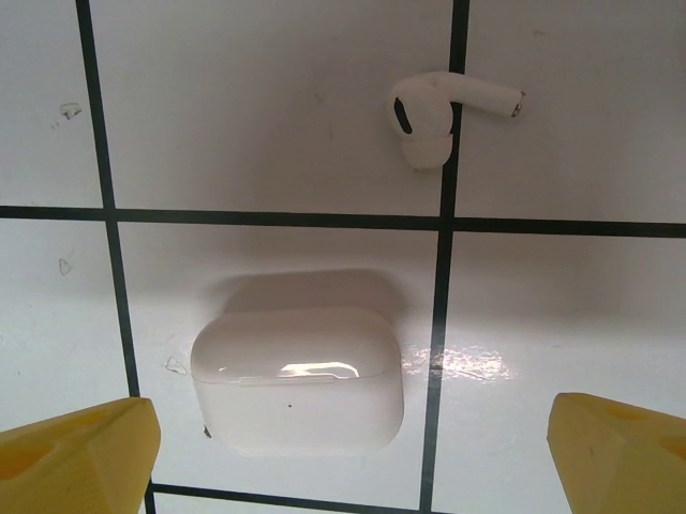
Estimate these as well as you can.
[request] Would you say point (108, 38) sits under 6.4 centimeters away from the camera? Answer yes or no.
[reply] No
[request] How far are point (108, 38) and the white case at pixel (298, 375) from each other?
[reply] Around 10.5 centimeters.
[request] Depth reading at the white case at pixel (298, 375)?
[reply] The depth is 11.4 centimeters.
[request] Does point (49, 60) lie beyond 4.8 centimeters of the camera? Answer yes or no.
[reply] Yes
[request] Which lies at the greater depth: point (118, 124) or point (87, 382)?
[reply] Point (87, 382).
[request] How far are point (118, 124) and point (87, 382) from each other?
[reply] About 8.8 centimeters, straight-line.
